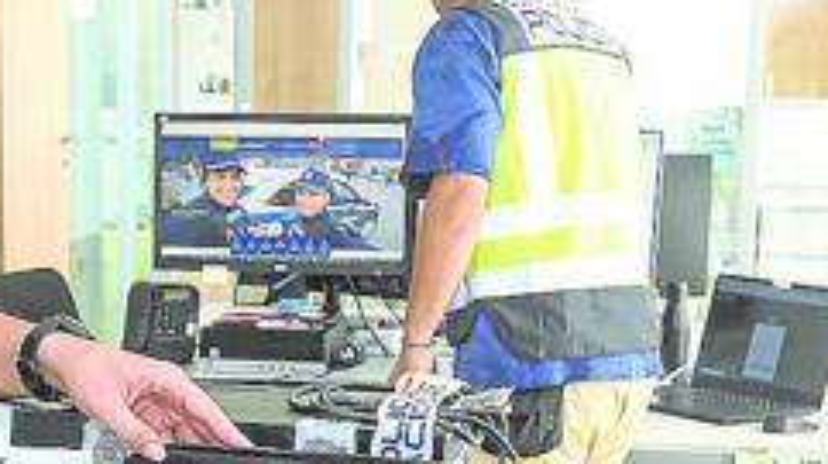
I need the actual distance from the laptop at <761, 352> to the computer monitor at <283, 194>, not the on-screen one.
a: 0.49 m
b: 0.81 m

b

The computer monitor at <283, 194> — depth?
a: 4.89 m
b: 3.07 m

a

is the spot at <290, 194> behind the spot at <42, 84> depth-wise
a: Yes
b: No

b

